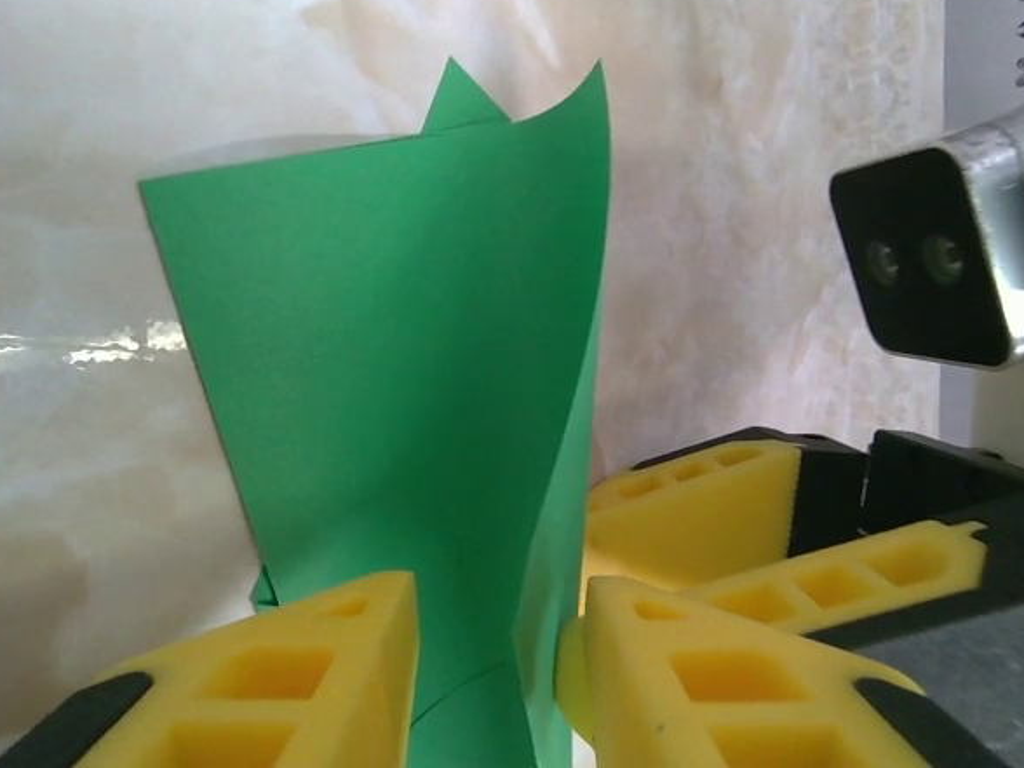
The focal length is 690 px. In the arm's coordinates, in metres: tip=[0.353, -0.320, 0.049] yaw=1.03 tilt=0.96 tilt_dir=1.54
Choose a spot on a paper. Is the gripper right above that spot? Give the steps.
Paper: pixel (387, 298)
Going straight down, the gripper lands at: (359, 558)
Gap right in the image: about 0.006 m
Gap up in the image: about 0.043 m
Image right, in the arm's axes = (cos(yaw), sin(yaw)) = (cos(1.03), sin(1.03)) = (0.515, 0.857)
Image up, in the arm's axes = (-sin(yaw), cos(yaw)) = (-0.857, 0.515)
Move = gap right * image right + gap up * image up = 0.006 * (0.515, 0.857) + 0.043 * (-0.857, 0.515) = (-0.034, 0.027) m
New position = tip + move = (0.353, -0.320) + (-0.034, 0.027) = (0.319, -0.293) m
Length of the move = sqrt((-0.034)^2 + 0.027^2) = 0.043 m
Lined up (within 0.02 m)? 0.043 >= 0.02, so no
